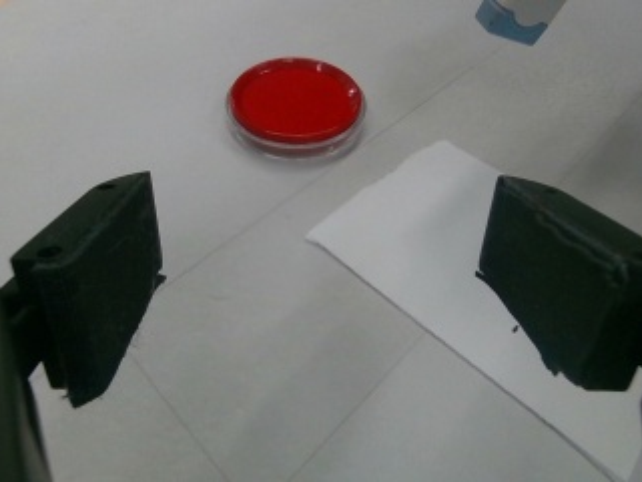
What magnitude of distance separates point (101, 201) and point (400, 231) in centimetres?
15.8

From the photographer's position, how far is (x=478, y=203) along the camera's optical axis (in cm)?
22.9

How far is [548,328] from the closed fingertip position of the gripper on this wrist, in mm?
56

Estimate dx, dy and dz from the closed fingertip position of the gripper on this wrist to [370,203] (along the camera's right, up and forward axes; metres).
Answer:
(0.027, 0.014, 0.117)

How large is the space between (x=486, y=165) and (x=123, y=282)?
216mm

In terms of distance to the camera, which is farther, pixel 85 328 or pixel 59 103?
pixel 59 103

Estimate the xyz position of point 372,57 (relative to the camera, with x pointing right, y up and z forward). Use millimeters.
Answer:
(35, 127, 304)

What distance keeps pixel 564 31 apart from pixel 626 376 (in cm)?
35.6

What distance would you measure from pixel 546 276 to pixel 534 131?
22.6cm

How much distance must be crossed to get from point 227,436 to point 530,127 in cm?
24.1

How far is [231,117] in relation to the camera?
0.238m

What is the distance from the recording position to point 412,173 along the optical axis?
240 mm

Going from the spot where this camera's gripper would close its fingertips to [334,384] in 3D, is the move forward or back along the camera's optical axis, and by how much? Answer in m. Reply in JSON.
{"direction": "forward", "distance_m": 0.061}

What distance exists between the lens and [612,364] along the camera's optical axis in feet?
0.217

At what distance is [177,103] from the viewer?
261mm

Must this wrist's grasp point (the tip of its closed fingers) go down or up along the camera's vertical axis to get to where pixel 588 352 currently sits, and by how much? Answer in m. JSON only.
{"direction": "down", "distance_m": 0.021}

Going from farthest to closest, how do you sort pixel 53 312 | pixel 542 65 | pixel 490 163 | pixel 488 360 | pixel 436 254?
pixel 542 65
pixel 490 163
pixel 436 254
pixel 488 360
pixel 53 312

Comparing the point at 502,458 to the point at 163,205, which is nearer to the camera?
the point at 502,458

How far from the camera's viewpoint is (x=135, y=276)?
84mm

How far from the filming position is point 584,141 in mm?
265

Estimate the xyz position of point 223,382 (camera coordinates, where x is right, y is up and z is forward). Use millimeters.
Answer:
(-38, -54, 165)

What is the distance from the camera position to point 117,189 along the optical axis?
0.081 metres

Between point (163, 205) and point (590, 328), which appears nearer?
point (590, 328)

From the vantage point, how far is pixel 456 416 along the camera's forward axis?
0.165 meters

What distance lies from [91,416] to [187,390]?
3.5cm

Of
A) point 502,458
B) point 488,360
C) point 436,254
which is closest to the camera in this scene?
point 502,458

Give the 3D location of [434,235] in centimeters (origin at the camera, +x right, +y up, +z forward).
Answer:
(5.4, 0.2, 21.5)
